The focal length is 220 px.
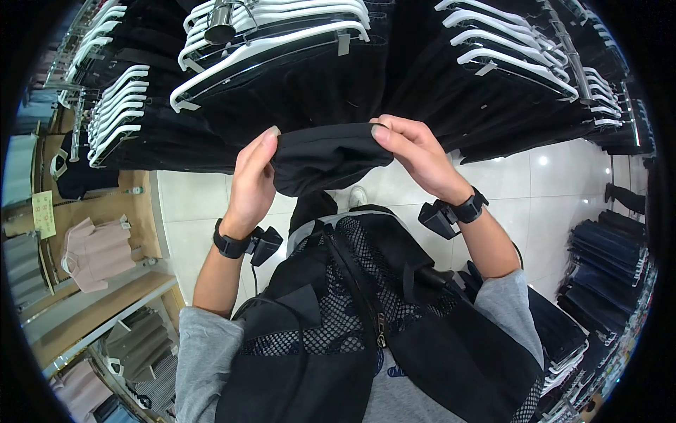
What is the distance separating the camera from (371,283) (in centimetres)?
27.8

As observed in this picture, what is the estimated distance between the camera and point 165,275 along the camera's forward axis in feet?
5.200

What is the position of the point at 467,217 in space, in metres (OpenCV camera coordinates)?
(0.189, 0.004, 0.260)

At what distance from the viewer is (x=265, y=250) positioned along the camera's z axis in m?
0.299

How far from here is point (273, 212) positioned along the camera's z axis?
53.81 inches

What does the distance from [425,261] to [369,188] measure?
1.019 m

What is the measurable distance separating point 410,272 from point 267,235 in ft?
0.681

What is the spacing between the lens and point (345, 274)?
0.302 meters

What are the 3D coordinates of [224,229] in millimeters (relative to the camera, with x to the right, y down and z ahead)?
(-145, 20, 261)

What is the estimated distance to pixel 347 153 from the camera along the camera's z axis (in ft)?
0.814

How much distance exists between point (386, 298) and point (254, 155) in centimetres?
22.4

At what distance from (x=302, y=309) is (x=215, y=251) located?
0.147 metres

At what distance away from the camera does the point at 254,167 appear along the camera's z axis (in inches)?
8.17

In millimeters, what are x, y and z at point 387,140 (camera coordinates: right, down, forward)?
(56, -75, 205)

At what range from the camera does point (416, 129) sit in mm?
224

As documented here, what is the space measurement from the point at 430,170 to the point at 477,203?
0.092 metres

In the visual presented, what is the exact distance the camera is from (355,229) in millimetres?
363
